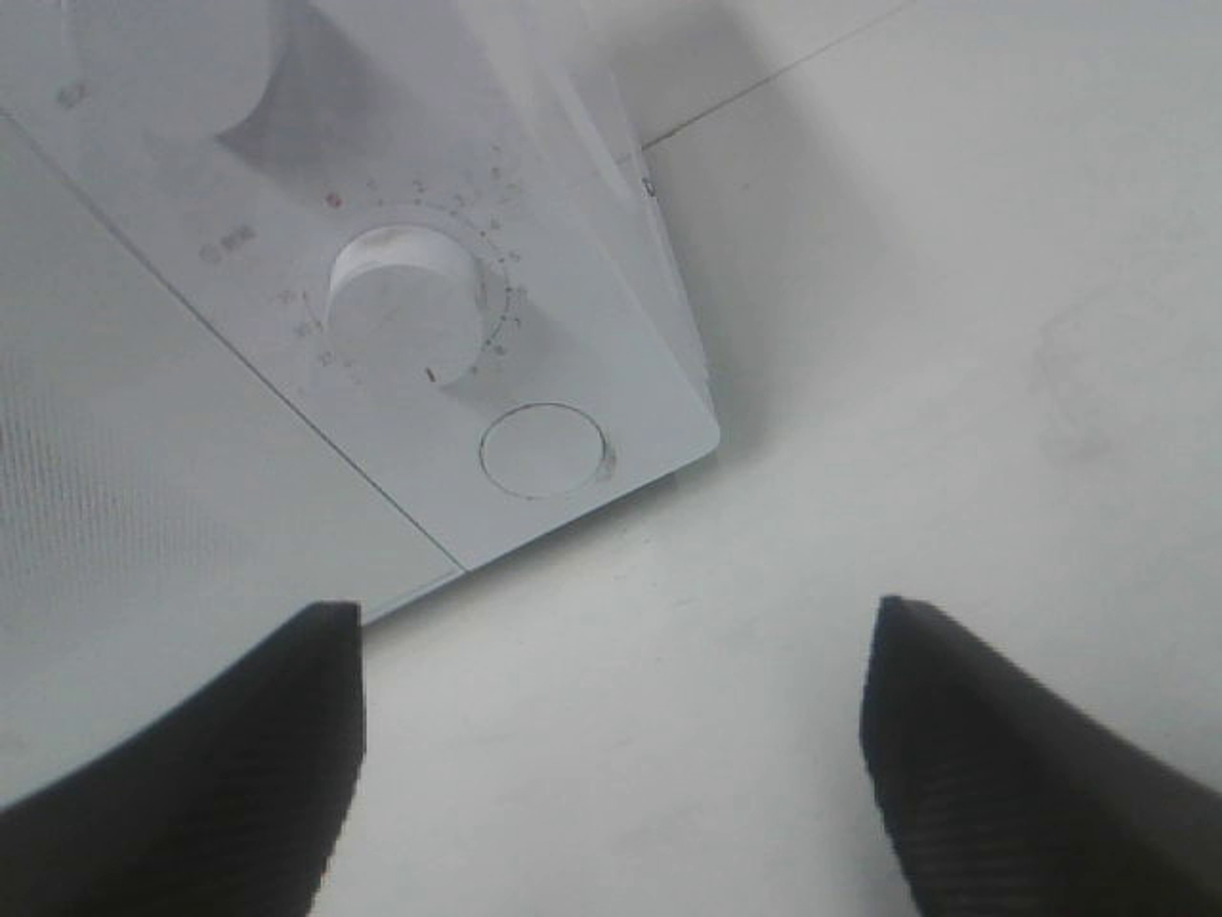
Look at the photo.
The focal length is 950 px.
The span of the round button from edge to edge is 3.5 cm.
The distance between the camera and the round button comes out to 27.0 cm.
